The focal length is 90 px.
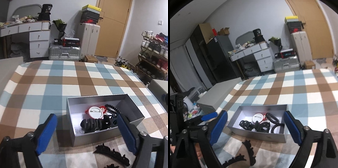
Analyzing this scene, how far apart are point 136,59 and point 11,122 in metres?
2.274

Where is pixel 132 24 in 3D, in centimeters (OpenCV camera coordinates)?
(120.0, -153.1, 176.8)

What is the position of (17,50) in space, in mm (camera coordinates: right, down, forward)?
(-1226, -647, 1337)

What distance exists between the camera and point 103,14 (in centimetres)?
166.5

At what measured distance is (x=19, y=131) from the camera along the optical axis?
0.169 meters

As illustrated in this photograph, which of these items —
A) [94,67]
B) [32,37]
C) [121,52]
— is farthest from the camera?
[121,52]

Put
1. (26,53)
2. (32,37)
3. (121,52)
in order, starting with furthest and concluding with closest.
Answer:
(121,52) → (26,53) → (32,37)

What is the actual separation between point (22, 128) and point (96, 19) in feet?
5.903

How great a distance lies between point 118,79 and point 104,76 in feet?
0.253

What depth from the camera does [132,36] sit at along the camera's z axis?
1.865 m

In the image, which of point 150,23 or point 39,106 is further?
point 150,23

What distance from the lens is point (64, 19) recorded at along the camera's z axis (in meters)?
1.560

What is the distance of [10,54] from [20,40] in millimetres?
395

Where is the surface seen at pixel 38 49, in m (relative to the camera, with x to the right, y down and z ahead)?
(-0.777, -0.589, 1.376)

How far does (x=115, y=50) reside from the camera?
2306 millimetres

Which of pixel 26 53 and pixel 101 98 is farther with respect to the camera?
pixel 26 53

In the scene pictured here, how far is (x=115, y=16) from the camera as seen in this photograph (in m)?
1.729

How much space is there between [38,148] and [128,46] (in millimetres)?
2517

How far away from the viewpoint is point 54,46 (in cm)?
124.0

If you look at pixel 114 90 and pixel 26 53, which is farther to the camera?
pixel 26 53

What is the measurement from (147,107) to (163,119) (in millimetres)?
99

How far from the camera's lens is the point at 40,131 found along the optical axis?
0.071 meters

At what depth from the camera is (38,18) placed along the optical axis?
1168 millimetres
